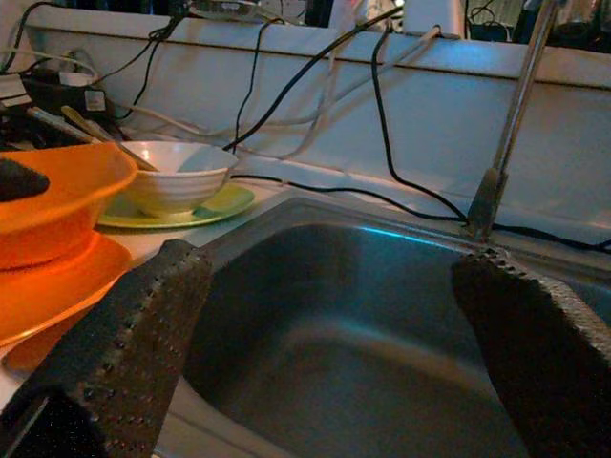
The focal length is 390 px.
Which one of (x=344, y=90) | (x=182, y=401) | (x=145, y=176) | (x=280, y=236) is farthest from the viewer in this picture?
(x=344, y=90)

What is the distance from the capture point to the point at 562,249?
479 mm

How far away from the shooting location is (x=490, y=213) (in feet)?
1.50

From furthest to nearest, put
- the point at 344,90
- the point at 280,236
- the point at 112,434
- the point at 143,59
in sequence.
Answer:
the point at 143,59 → the point at 344,90 → the point at 280,236 → the point at 112,434

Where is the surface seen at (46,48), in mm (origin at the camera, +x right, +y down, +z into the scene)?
(-521, -354, 770)

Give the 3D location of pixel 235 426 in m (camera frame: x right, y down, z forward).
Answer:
(-0.036, 0.107, 0.200)

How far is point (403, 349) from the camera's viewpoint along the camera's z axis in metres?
0.51

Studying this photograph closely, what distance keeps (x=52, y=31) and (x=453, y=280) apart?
0.92 m

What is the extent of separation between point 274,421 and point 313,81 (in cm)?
44.0

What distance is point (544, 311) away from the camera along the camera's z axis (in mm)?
72

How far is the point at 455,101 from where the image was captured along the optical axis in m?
0.49

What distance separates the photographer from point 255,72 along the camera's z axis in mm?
582

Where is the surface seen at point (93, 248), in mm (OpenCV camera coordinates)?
(-177, 21, 319)

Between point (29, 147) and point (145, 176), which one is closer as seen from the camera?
point (145, 176)

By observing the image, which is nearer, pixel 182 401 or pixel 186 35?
pixel 182 401

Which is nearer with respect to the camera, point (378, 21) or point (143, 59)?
point (378, 21)

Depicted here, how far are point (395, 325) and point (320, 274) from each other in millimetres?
122

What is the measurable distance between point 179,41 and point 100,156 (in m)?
0.34

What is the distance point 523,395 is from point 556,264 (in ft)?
1.45

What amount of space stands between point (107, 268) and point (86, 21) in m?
0.62

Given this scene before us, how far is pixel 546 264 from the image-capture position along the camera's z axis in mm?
440

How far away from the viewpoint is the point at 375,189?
56.7 cm

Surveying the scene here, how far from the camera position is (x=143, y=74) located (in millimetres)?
679
